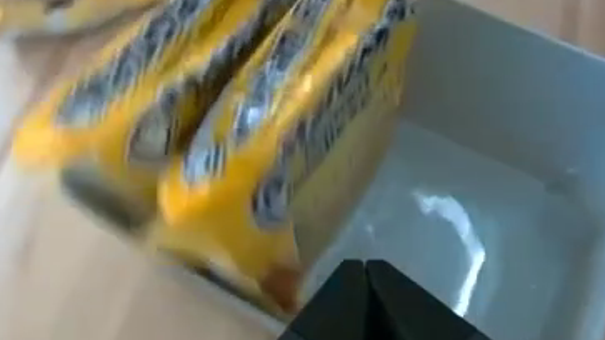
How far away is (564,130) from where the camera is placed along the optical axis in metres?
0.24

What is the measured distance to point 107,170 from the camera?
0.15 meters

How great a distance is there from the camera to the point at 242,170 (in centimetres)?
14.1

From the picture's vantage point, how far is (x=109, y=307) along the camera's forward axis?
0.23 meters

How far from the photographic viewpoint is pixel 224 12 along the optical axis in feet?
0.54

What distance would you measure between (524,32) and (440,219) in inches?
3.50

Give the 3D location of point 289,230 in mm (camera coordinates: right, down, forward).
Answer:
(-4, 18, 163)

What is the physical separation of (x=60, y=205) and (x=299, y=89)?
16.0cm

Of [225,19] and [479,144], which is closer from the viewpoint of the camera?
[225,19]

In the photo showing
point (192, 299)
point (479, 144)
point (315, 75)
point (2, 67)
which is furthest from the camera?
point (2, 67)

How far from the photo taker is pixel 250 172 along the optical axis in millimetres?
142

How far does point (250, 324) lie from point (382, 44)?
130 mm

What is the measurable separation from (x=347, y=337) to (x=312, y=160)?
0.10 m

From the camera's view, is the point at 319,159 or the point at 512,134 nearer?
the point at 319,159

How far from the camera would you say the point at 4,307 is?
0.773 ft

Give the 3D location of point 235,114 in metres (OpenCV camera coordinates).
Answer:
(-0.018, -0.015, 0.149)

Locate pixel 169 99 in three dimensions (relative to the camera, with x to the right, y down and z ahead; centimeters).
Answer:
(-3.6, -1.9, 14.9)

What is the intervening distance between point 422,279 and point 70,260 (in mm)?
158

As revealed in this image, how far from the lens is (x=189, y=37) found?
0.16m

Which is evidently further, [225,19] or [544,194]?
[544,194]

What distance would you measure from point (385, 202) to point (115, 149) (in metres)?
0.14

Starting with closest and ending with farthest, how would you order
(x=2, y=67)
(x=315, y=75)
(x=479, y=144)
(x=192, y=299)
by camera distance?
(x=315, y=75)
(x=192, y=299)
(x=479, y=144)
(x=2, y=67)

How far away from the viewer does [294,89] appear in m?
0.15
